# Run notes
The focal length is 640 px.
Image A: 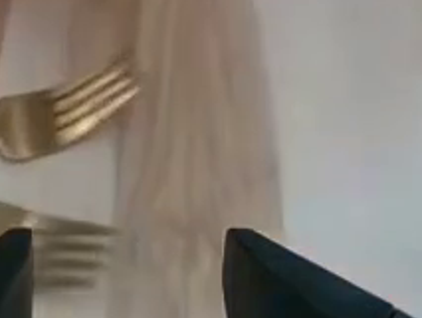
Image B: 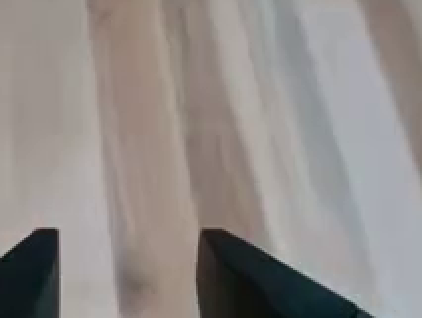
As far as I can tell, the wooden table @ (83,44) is 13.6 in from the camera.
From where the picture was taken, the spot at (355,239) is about 13.6 in away.
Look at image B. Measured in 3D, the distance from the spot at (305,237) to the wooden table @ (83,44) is 6.0 in.
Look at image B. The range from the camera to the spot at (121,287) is 11.4 in.
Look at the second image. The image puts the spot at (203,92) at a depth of 14.0 in.
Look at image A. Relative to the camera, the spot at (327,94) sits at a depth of 8.1 in.
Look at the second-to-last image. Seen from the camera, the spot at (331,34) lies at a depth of 8.6 in.
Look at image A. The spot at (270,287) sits 3.5 in from the camera.
